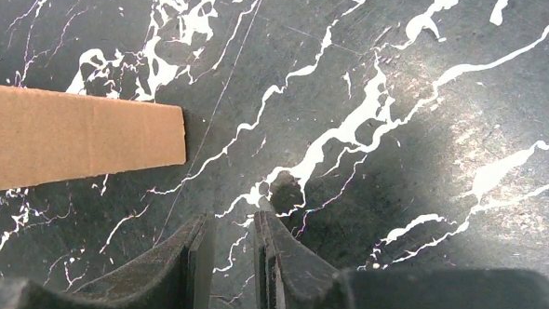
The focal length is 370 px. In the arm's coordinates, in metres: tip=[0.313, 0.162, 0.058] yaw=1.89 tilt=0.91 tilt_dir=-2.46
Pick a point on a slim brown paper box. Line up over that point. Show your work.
Slim brown paper box: pixel (19, 137)
Where the gripper would land: (269, 206)
Error right in the image: about -0.057 m
Error up in the image: about 0.031 m
Image right, in the arm's axes = (cos(yaw), sin(yaw)) = (cos(1.89), sin(1.89)) = (-0.314, 0.949)
Image up, in the arm's axes = (-sin(yaw), cos(yaw)) = (-0.949, -0.314)
Move = error right * image right + error up * image up = -0.057 * (-0.314, 0.949) + 0.031 * (-0.949, -0.314) = (-0.012, -0.064) m
Goal = tip + move = (0.313, 0.162) + (-0.012, -0.064) = (0.301, 0.098) m
Distance to move = sqrt((-0.012)^2 + (-0.064)^2) = 0.065 m
Lined up before the move (within 0.02 m)? 0.065 >= 0.02, so no
